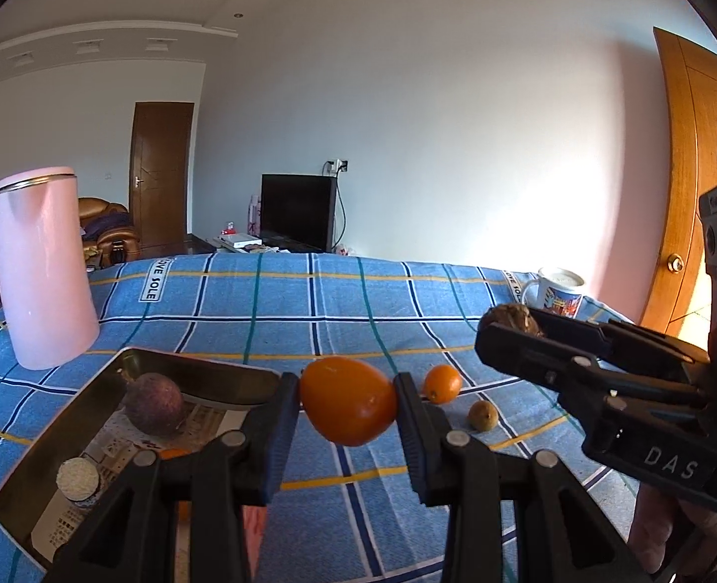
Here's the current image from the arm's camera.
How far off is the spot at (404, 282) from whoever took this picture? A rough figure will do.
around 48 cm
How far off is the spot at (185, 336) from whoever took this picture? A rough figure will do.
around 32 cm
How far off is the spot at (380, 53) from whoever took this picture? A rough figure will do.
around 136 cm
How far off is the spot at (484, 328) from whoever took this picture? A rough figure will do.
around 13 cm
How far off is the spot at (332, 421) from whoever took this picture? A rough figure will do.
around 10 cm
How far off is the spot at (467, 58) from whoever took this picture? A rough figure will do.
around 106 cm
